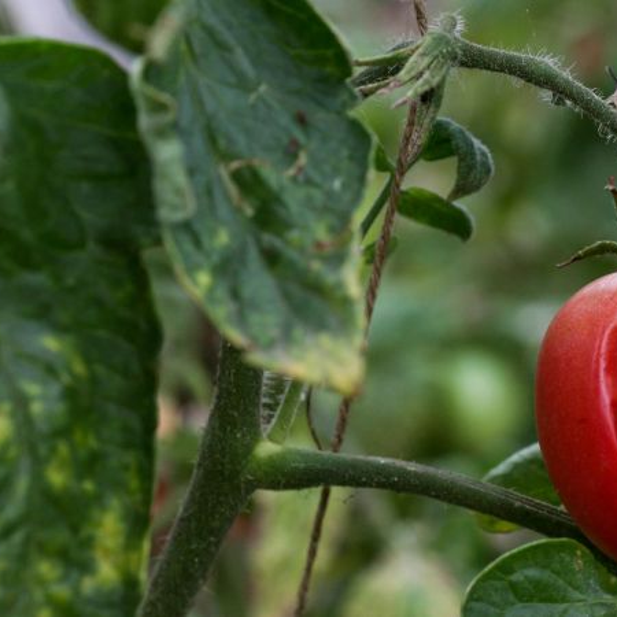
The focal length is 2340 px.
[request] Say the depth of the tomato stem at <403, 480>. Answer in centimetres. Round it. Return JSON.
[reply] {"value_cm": 47}
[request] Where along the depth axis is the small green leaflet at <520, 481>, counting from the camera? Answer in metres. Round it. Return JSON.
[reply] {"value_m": 0.52}
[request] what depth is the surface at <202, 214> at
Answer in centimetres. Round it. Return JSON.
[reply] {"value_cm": 41}
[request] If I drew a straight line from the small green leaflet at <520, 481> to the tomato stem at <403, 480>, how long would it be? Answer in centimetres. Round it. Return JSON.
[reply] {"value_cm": 6}
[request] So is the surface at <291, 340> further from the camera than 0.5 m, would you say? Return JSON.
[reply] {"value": false}
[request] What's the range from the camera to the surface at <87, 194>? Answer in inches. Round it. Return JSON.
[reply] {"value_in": 16}
